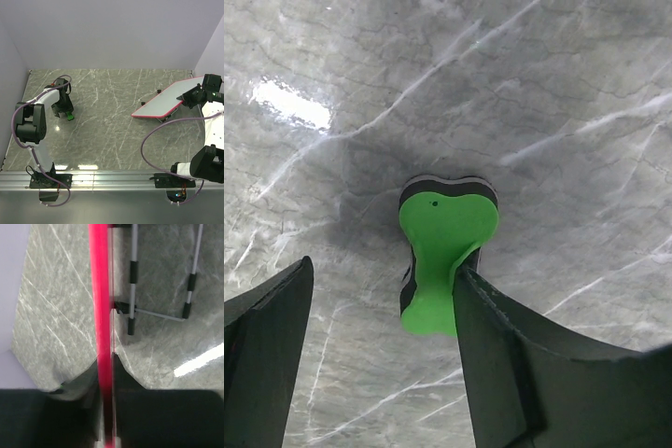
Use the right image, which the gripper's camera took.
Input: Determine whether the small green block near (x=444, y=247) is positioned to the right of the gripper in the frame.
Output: yep
